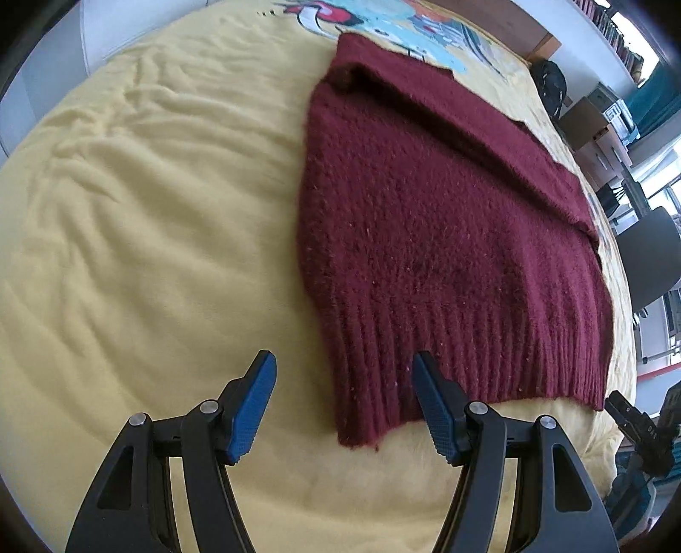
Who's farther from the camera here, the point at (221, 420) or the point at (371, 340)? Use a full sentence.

Of the two, the point at (221, 420) and the point at (371, 340), the farther is the point at (371, 340).

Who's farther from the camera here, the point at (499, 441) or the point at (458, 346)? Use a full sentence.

Of the two, the point at (499, 441) and the point at (458, 346), the farther is the point at (458, 346).

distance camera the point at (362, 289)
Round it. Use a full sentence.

From the lens, the point at (362, 289) is about 14 centimetres away.

